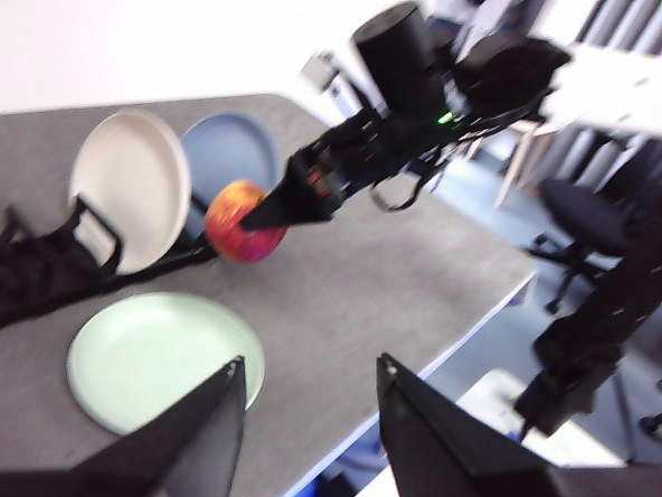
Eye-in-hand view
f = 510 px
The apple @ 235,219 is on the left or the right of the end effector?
left
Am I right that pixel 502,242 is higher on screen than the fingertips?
yes
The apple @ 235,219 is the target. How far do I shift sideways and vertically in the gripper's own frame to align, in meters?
0.080 to the left / 0.065 down
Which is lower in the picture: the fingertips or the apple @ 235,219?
the fingertips
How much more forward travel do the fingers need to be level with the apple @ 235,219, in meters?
0.398
